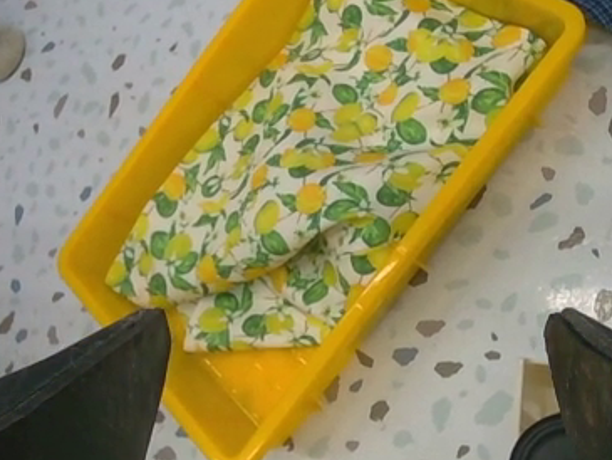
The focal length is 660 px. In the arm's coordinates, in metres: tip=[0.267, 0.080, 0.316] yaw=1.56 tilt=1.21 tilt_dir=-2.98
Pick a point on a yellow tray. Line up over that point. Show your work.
Yellow tray: at (240, 403)
Going straight down, the gripper lands at: (560, 395)
Offset right in the picture ≈ -0.234 m
Offset up in the picture ≈ 0.000 m
Picture right, in the arm's axes = (cos(yaw), sin(yaw)) = (cos(1.56), sin(1.56)) = (0.011, 1.000)
Picture up, in the arm's axes = (-sin(yaw), cos(yaw)) = (-1.000, 0.011)
Move = offset right · picture right + offset up · picture up = -0.234 · (0.011, 1.000) + 0.000 · (-1.000, 0.011) = (-0.003, -0.234) m
Goal = tip + move = (0.267, 0.080) + (-0.003, -0.234) = (0.264, -0.154) m
Length of the move = √((-0.003)² + (-0.234)²) = 0.234 m
Lined up before moving (within 0.02 m)? 0.234 ≥ 0.02, so no
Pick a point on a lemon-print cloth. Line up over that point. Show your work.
Lemon-print cloth: at (274, 222)
Going straight down, the gripper lands at: (560, 395)
Offset right in the picture ≈ -0.168 m
Offset up in the picture ≈ 0.115 m
Picture right, in the arm's axes = (cos(yaw), sin(yaw)) = (cos(1.56), sin(1.56)) = (0.011, 1.000)
Picture up, in the arm's axes = (-sin(yaw), cos(yaw)) = (-1.000, 0.011)
Move = offset right · picture right + offset up · picture up = -0.168 · (0.011, 1.000) + 0.115 · (-1.000, 0.011) = (-0.117, -0.167) m
Goal = tip + move = (0.267, 0.080) + (-0.117, -0.167) = (0.150, -0.087) m
Length of the move = √((-0.117)² + (-0.167)²) = 0.204 m
Lined up before moving (within 0.02 m)? 0.204 ≥ 0.02, so no
